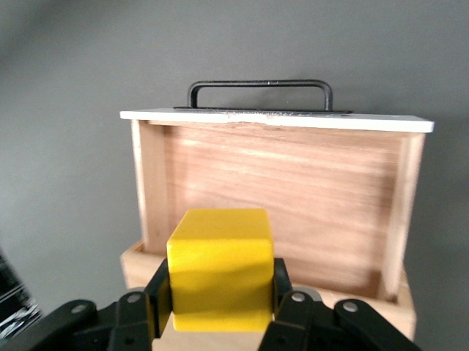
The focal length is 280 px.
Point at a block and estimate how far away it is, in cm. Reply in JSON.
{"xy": [220, 269], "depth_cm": 13.3}
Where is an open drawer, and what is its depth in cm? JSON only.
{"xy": [278, 197], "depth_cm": 35.9}
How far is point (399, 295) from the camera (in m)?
0.30
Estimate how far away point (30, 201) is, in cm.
73.3
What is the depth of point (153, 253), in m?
0.40
